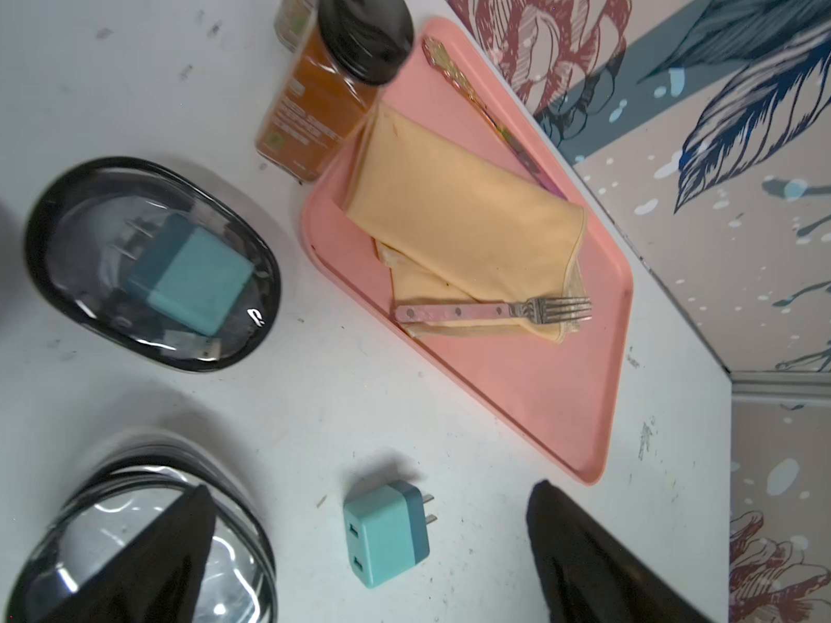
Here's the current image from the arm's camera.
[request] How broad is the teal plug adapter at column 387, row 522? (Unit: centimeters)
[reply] 5.0 cm
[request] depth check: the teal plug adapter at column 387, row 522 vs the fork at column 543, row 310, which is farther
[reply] The fork
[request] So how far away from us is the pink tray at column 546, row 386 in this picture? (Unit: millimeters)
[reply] 341 mm
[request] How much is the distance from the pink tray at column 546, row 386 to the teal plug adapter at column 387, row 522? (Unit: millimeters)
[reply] 215 mm
